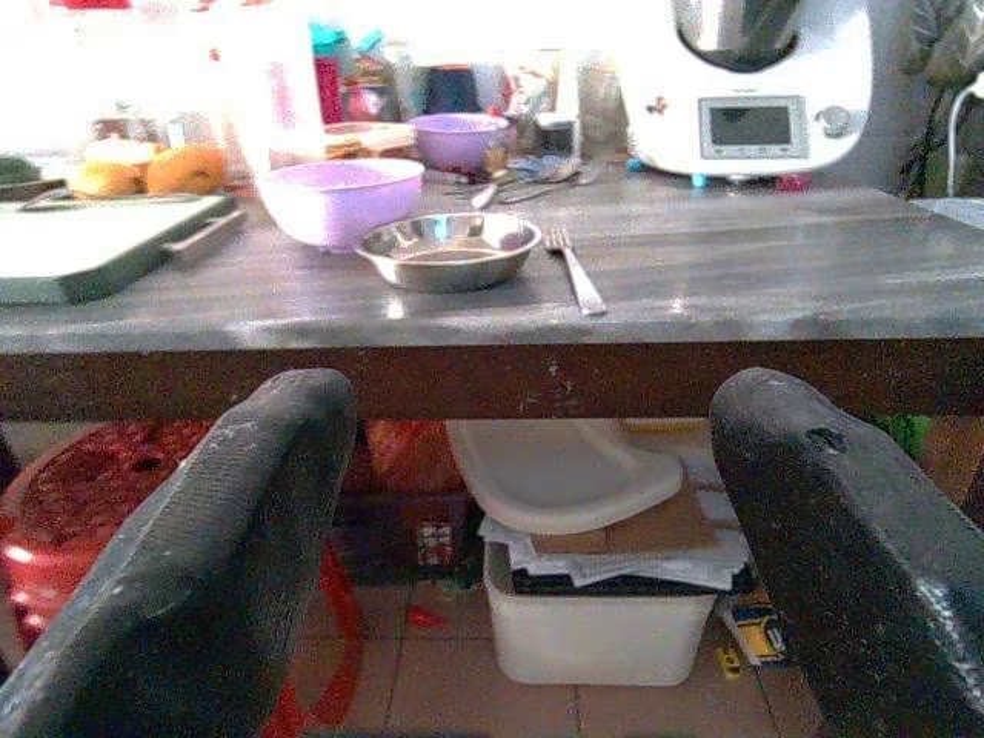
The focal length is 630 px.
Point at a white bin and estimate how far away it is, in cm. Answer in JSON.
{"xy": [626, 641], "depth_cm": 90.6}
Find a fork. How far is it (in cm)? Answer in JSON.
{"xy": [558, 242], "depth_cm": 56.3}
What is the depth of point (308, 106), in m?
0.665
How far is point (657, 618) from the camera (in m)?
0.873
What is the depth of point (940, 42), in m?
0.840
